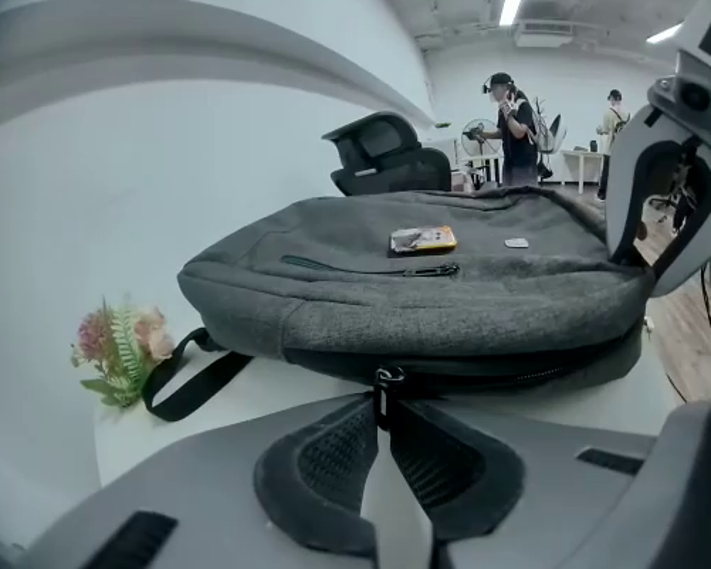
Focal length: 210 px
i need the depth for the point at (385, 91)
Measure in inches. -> 54.2 inches.
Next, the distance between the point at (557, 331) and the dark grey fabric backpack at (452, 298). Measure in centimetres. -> 5.1 centimetres.
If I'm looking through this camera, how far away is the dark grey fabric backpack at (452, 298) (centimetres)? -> 10.1 centimetres.
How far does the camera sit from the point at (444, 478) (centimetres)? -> 5.6 centimetres.
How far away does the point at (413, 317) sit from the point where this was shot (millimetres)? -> 89 millimetres.
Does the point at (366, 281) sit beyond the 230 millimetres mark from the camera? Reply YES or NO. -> NO.
